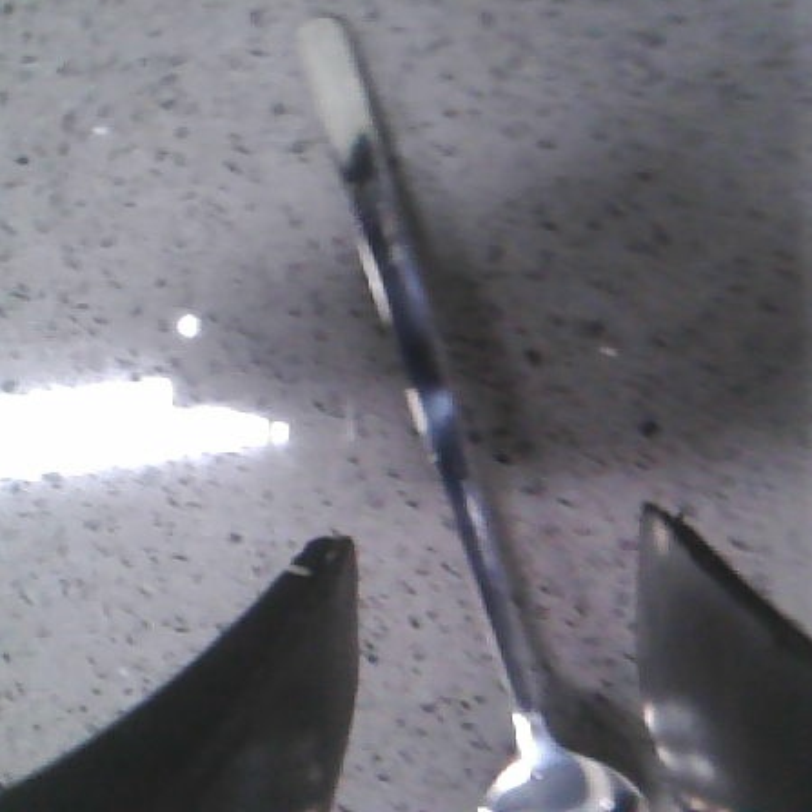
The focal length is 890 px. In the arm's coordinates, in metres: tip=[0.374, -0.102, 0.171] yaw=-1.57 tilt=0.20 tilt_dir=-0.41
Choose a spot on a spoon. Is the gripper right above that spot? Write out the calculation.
Spoon: pixel (547, 780)
Going straight down, the gripper lands at: (482, 467)
Error right in the picture ≈ 0.012 m
Error up in the picture ≈ -0.070 m
Picture right, in the arm's axes = (cos(yaw), sin(yaw)) = (cos(-1.57), sin(-1.57)) = (0.001, -1.000)
Picture up, in the arm's axes = (-sin(yaw), cos(yaw)) = (1.000, 0.001)
Move = error right · picture right + error up · picture up = 0.012 · (0.001, -1.000) + (-0.070) · (1.000, 0.001) = (-0.070, -0.012) m
Goal = tip + move = (0.374, -0.102) + (-0.070, -0.012) = (0.304, -0.114) m
Distance to move = √((-0.070)² + (-0.012)²) = 0.071 m
Lined up (within 0.02 m)? 0.071 ≥ 0.02, so no
